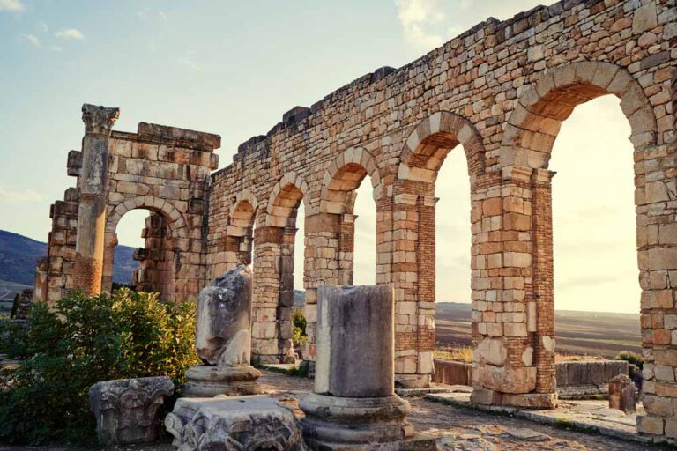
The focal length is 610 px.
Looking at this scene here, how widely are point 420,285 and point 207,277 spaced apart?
9.37 m

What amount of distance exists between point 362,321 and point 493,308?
4.37 metres

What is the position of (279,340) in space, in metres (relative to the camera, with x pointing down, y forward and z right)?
(2.98, 15.88, -1.52)

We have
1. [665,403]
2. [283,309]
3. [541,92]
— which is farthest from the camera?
[283,309]

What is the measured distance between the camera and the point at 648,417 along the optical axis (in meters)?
6.79

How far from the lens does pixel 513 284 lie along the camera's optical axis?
8.93 metres

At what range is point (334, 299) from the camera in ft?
17.7

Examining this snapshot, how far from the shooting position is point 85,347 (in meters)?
7.18

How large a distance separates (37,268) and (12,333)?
10691 millimetres

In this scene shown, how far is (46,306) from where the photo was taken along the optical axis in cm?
715

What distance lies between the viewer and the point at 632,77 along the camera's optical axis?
7.55m

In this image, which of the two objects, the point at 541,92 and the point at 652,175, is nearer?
the point at 652,175

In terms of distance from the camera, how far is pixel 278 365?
1516 cm

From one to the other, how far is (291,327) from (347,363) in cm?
1105

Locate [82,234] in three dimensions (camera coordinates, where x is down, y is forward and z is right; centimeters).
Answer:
(21, 1398, -584)

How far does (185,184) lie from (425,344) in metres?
10.7

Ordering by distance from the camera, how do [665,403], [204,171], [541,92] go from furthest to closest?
[204,171] → [541,92] → [665,403]

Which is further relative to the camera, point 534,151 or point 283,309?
point 283,309

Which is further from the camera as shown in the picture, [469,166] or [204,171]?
[204,171]

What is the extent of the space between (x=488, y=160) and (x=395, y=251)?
8.41 ft

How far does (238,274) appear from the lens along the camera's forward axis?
753 centimetres

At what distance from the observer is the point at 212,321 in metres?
7.13

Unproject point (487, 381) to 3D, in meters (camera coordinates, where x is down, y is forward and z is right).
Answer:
(2.29, 8.96, 2.19)
